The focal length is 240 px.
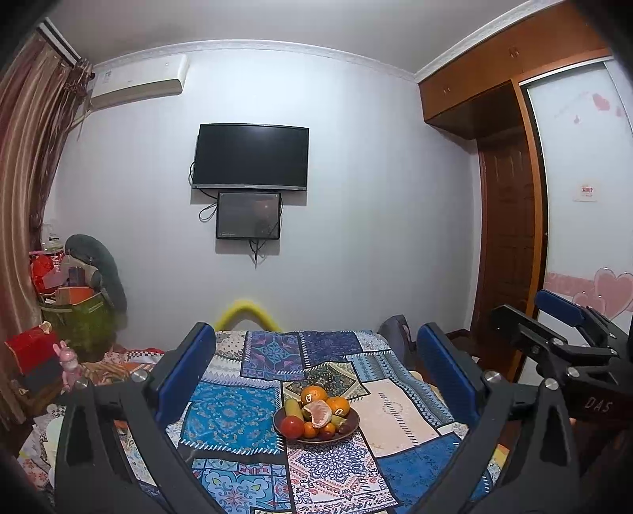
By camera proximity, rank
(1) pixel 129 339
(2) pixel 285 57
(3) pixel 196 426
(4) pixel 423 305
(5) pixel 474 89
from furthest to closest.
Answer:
(4) pixel 423 305 → (2) pixel 285 57 → (1) pixel 129 339 → (5) pixel 474 89 → (3) pixel 196 426

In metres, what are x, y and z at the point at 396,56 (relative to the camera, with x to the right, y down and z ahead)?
(0.654, -1.648, 1.438)

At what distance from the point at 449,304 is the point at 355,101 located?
1.940 m

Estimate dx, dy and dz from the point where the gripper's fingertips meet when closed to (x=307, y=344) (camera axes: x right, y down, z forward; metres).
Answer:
(-0.034, 0.294, 0.720)

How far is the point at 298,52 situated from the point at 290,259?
1.631 metres

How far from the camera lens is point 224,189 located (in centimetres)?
136.4

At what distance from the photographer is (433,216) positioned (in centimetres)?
185.1

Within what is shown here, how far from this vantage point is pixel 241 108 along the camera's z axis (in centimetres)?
138.2

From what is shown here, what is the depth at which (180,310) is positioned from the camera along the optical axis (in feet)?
4.578

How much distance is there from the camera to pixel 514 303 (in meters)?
1.522

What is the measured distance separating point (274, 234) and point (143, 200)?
935 millimetres

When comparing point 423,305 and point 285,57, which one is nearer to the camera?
point 285,57

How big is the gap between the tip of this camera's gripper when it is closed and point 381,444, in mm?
467

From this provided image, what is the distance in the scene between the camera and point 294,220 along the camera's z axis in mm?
1555

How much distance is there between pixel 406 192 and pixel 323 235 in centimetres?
75.8

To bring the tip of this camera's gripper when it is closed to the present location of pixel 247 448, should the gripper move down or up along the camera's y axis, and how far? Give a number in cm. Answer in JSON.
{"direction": "down", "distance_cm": 35.6}

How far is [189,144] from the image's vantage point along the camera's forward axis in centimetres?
132.0

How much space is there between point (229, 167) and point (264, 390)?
4.072 feet

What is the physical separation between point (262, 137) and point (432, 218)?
1447mm

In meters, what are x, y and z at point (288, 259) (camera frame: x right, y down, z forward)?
(-0.189, 0.028, 1.567)

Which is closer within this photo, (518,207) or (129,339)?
(129,339)

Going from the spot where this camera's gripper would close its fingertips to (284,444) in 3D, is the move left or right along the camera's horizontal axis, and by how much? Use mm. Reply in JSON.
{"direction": "left", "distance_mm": 67}

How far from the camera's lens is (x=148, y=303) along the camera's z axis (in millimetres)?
1327

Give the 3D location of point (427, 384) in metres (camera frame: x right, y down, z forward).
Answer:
(0.325, 0.383, 0.589)

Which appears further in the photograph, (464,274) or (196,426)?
(464,274)

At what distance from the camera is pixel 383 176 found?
1694 mm

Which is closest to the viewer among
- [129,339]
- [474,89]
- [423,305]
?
[474,89]
